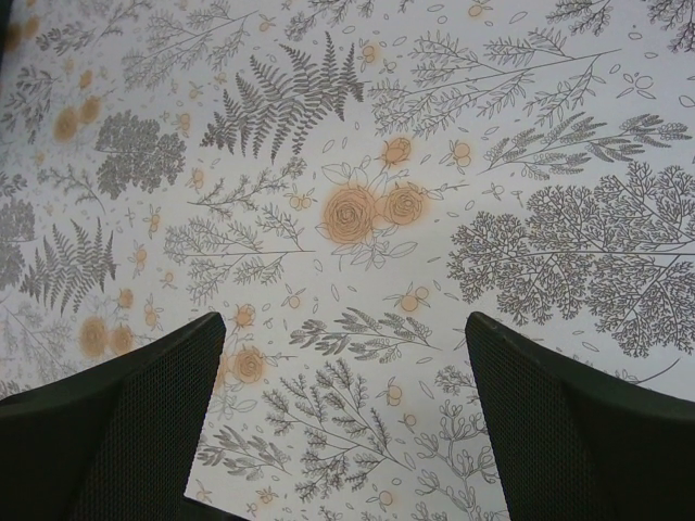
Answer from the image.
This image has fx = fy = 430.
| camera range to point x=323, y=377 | 12 inches |
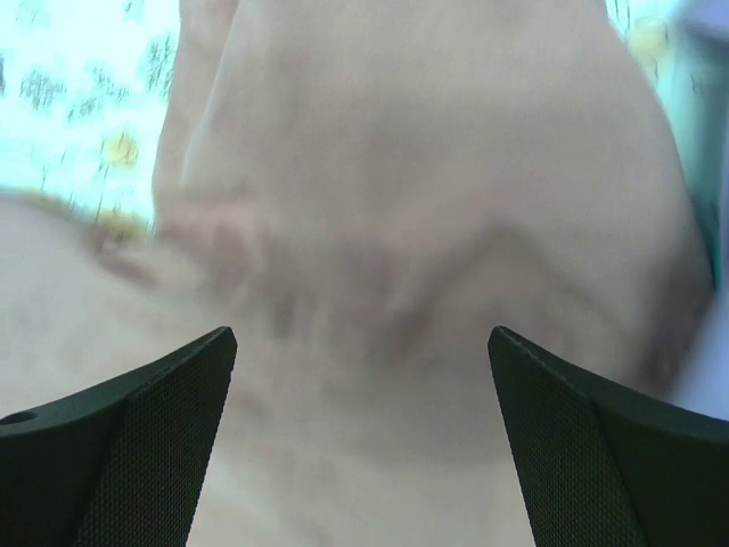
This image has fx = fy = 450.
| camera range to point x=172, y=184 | 7 inches |
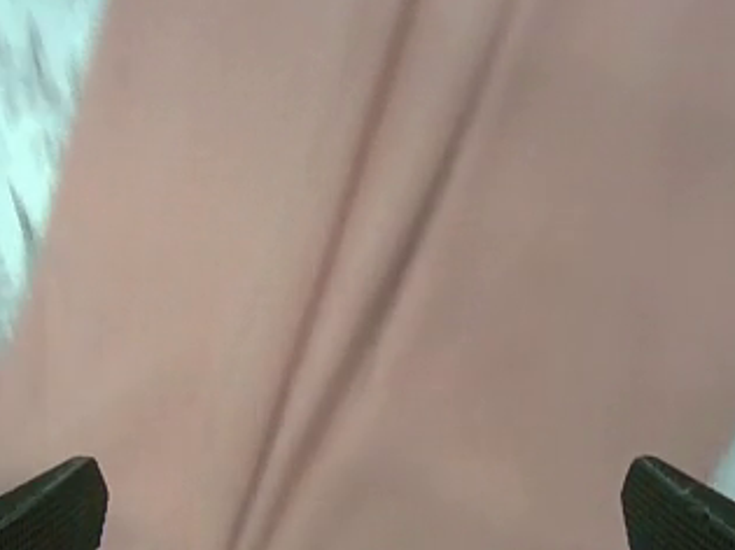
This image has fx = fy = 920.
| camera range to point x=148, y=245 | 12 inches |
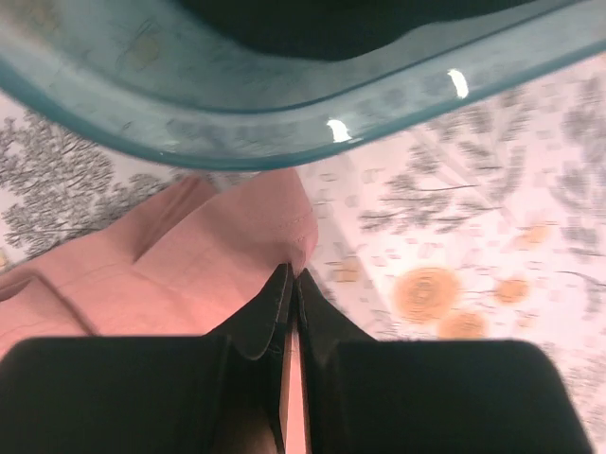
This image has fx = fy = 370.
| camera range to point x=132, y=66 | 6 inches |
